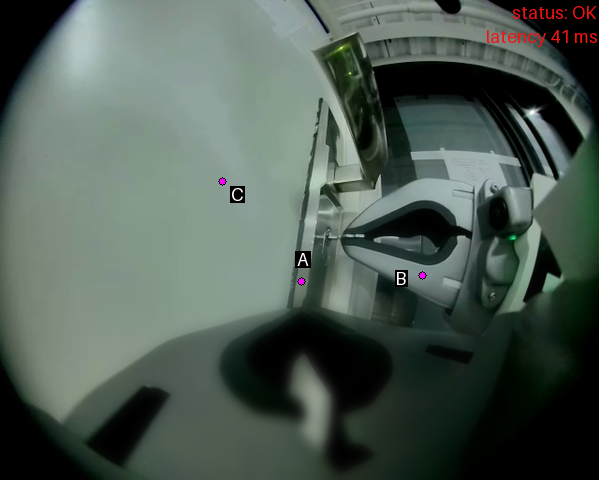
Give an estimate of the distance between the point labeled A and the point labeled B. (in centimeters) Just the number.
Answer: 9.5
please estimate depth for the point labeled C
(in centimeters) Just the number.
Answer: 6.4
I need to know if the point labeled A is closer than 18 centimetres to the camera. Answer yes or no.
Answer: Yes.
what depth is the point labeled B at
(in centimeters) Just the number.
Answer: 8.3
